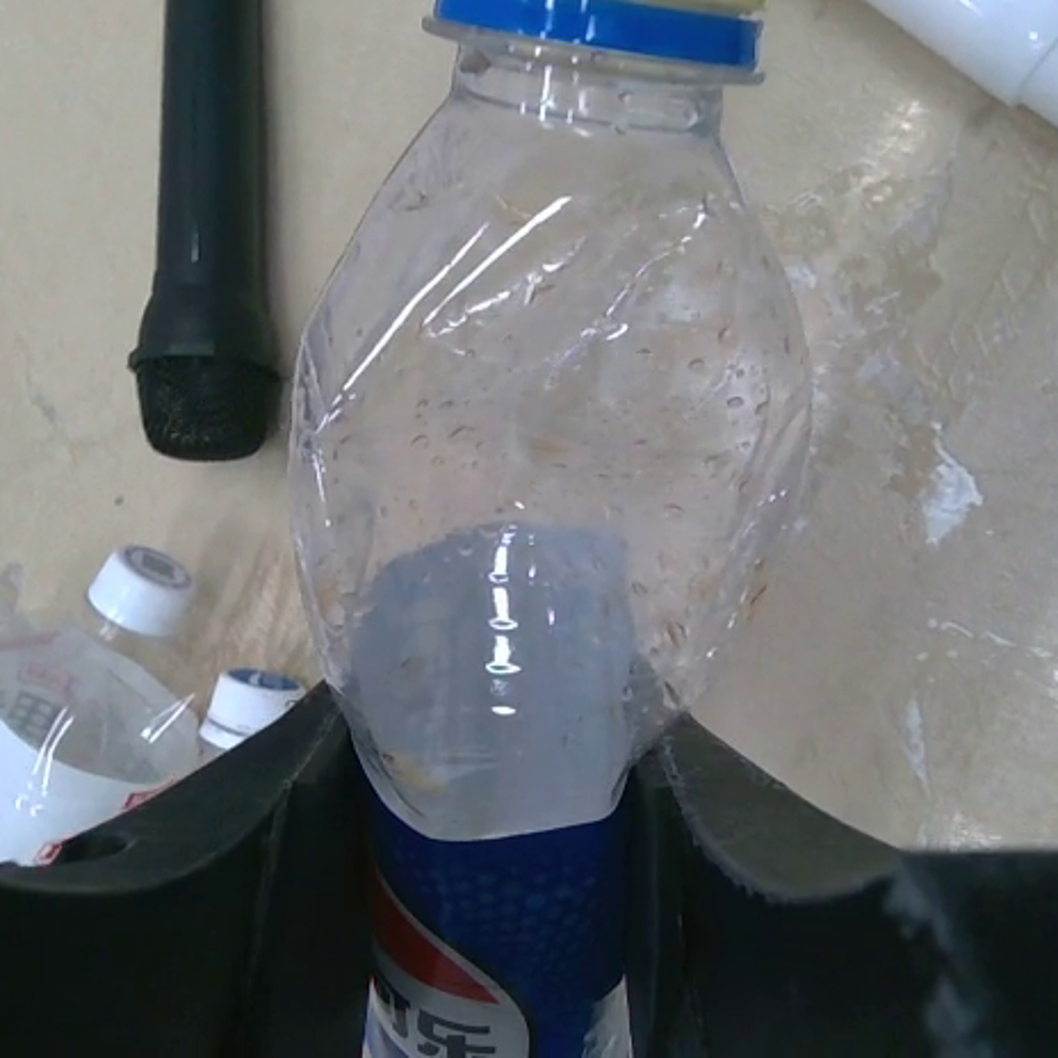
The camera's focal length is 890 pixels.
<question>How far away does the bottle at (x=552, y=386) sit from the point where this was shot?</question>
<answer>81 mm.</answer>
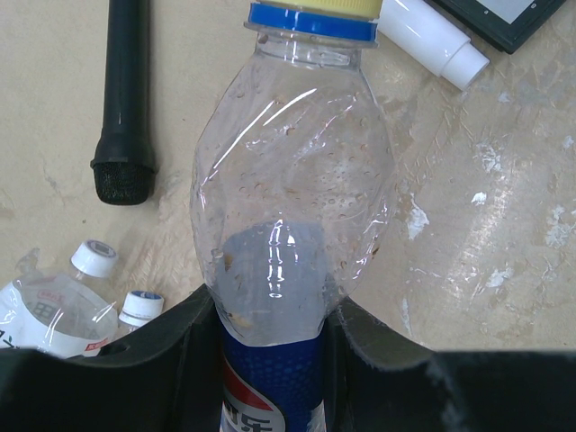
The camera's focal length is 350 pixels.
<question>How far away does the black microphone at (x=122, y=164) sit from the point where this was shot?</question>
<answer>278 mm.</answer>
